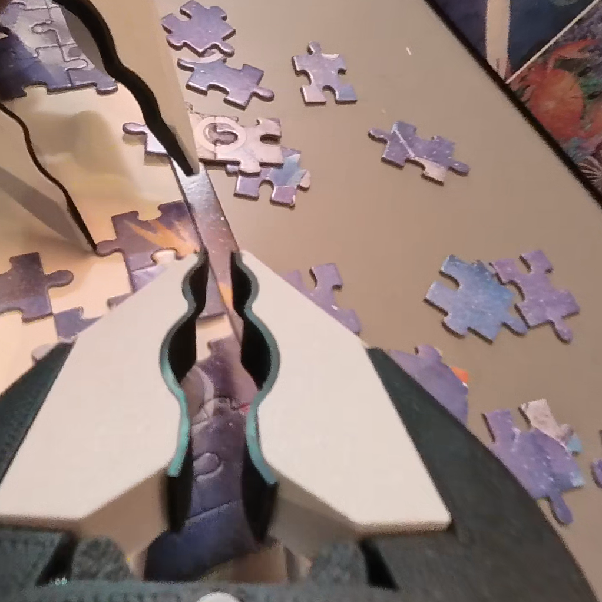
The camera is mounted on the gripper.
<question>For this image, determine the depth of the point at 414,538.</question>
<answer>6.6 cm</answer>
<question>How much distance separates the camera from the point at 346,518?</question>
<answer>6.6 cm</answer>
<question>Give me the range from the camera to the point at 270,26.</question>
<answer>25.3 cm</answer>
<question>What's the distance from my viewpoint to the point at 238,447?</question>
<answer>16.3 cm</answer>
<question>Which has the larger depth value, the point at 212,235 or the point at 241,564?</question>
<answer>The point at 212,235</answer>
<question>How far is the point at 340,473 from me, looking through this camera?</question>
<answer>7.2 cm</answer>
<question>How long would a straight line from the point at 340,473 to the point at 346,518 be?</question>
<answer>0.7 cm</answer>
